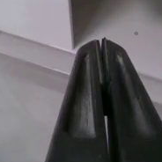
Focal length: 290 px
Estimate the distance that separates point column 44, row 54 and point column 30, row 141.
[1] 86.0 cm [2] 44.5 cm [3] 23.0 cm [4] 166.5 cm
3

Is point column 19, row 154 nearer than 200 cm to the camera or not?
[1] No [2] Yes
2

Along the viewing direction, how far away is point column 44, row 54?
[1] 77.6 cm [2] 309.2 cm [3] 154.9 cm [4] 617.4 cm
1

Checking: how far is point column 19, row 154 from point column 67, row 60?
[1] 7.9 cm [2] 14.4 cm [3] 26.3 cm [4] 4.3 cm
3

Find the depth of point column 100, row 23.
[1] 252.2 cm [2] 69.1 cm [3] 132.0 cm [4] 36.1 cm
2

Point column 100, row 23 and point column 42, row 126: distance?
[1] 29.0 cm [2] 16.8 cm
1

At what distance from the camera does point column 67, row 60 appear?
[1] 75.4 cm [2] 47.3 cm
1

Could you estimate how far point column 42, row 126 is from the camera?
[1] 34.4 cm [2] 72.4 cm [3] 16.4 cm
2

